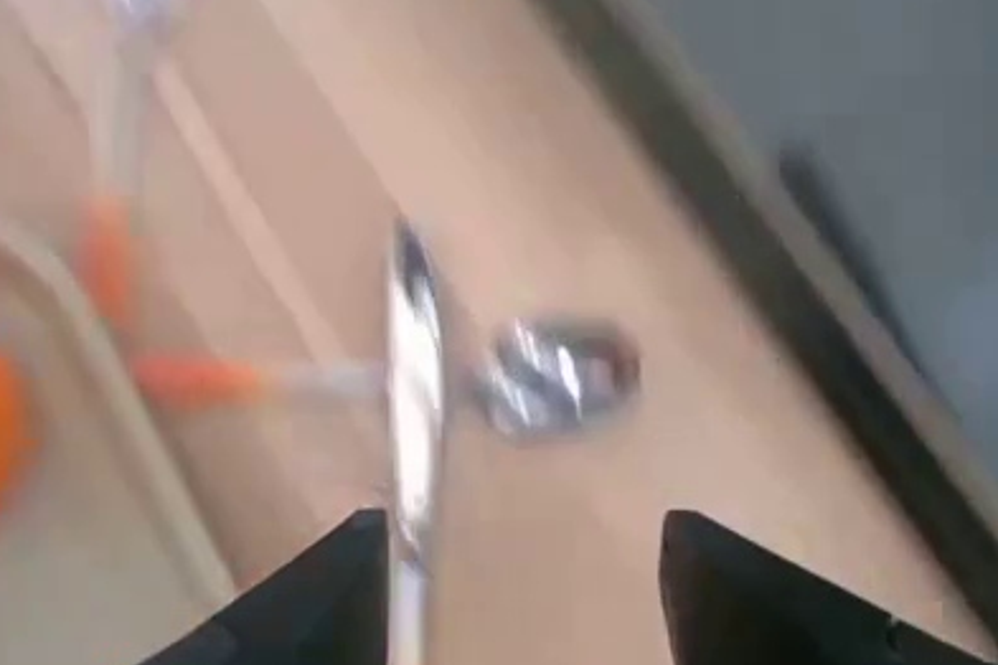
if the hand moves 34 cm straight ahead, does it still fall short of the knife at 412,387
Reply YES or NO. NO
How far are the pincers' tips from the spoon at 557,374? I'd put it at 0.221 m.
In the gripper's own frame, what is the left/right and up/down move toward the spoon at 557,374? Move 0.030 m right and 0.045 m down.
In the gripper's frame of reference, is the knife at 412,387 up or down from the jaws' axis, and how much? You'd move 0.049 m down.
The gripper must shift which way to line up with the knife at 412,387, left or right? Confirmed: left.
